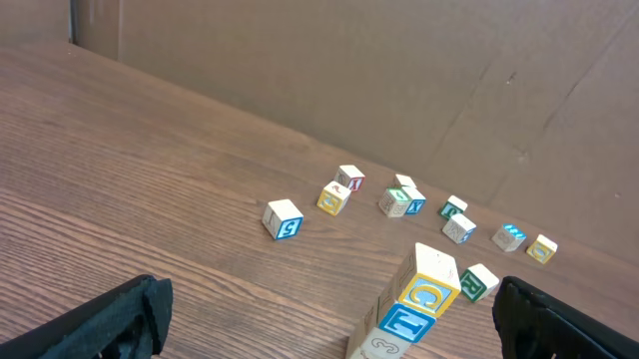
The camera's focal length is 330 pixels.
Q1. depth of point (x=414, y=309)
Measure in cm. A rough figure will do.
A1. 21 centimetres

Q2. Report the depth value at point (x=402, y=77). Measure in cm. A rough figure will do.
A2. 57 centimetres

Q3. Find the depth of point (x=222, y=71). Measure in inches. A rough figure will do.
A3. 25 inches

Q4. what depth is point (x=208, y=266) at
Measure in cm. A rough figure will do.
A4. 29 centimetres

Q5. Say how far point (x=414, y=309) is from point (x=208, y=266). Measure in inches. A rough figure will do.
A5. 7 inches

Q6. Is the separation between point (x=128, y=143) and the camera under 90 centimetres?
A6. yes

